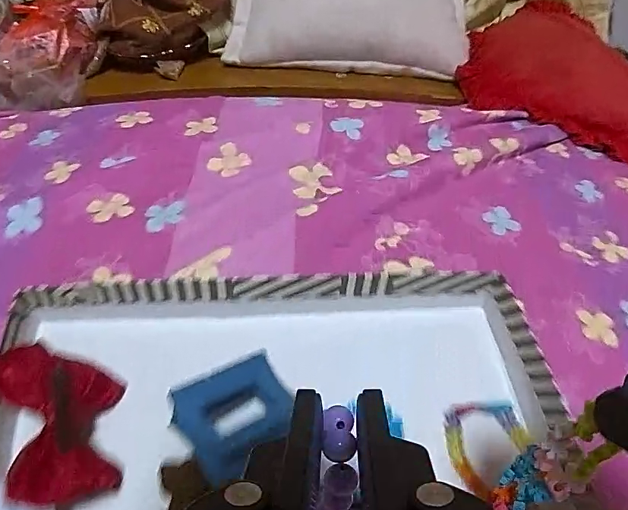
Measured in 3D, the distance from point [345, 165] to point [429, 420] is 247 millimeters.
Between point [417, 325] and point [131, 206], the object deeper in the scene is point [131, 206].
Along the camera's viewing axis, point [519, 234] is 391 millimeters out.
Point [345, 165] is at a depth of 423 millimeters.
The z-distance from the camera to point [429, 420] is 259 millimeters.
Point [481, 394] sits 272 millimeters from the camera.
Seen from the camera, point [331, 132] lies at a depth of 468 millimeters.
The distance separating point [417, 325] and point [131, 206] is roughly 259 millimeters.
